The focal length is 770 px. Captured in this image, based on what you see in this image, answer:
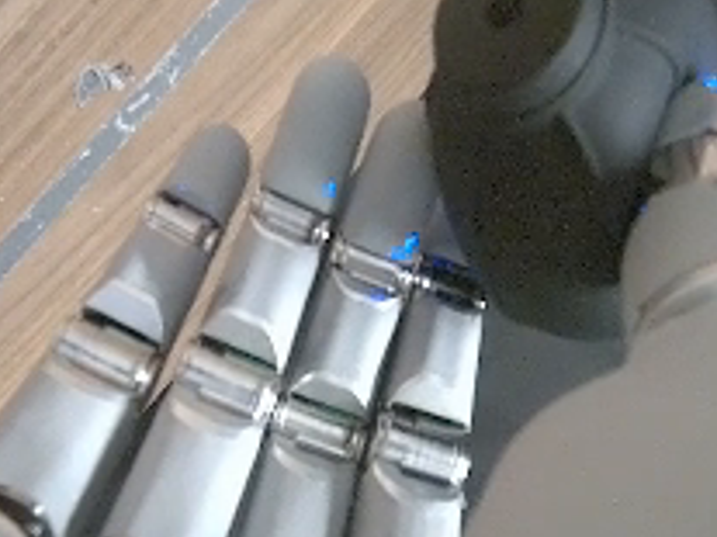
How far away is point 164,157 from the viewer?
1.152 feet

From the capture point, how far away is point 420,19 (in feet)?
1.64

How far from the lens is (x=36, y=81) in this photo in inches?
10.09

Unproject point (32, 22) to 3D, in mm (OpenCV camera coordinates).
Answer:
(-97, -65, 242)

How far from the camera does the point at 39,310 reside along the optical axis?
0.34 meters

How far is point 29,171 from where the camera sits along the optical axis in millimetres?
279

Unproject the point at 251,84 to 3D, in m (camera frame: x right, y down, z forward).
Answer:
(-0.051, -0.076, 0.378)

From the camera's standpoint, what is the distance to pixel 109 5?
0.871 feet

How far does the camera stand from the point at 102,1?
26.2 cm

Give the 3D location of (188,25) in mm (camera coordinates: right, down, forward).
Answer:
(-65, -82, 310)

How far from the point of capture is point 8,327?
1.074ft

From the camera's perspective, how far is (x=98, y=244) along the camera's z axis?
0.35m
